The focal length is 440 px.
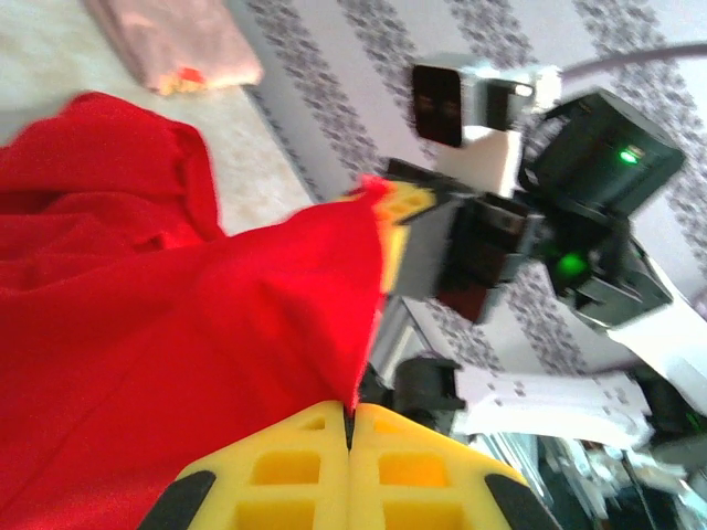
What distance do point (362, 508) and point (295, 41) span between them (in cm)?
77.6

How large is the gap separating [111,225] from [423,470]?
12.51 inches

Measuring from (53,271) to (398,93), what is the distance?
0.57m

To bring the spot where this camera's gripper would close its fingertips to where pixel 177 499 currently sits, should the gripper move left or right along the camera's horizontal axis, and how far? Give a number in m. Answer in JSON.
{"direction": "left", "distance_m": 0.023}

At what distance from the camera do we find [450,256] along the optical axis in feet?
0.78

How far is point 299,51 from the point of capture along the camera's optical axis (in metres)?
0.72

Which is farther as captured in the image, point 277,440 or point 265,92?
point 265,92

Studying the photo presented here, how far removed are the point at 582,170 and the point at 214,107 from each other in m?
0.49

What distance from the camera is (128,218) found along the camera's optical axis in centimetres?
33.2

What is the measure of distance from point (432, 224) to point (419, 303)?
2.069 feet

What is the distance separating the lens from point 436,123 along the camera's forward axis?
0.23 metres

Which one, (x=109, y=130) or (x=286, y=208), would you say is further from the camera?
(x=286, y=208)

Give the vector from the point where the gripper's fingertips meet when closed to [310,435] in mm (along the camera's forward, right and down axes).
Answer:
(-18, -7, -5)

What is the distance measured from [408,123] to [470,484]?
0.69 meters

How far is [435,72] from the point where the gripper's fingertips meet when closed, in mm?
187

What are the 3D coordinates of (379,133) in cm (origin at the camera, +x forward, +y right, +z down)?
(71.9, 5.5, -22.5)

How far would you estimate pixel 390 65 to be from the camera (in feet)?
2.21

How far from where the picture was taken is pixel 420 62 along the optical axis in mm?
225

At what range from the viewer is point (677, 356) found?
35.7 centimetres

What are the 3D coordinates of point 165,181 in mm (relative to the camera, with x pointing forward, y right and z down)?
(447, -187, -90)

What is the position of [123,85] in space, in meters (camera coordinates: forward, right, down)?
(0.473, -0.245, -0.201)

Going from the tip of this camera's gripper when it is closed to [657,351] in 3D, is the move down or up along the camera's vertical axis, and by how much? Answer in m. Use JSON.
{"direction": "down", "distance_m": 0.034}

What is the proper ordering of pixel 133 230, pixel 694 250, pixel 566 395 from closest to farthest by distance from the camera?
pixel 133 230 → pixel 566 395 → pixel 694 250

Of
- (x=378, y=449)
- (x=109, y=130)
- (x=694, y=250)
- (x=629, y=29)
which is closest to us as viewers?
(x=378, y=449)

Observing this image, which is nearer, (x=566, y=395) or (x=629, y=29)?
(x=566, y=395)

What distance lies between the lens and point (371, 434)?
77 mm

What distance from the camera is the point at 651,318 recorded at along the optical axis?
0.32m
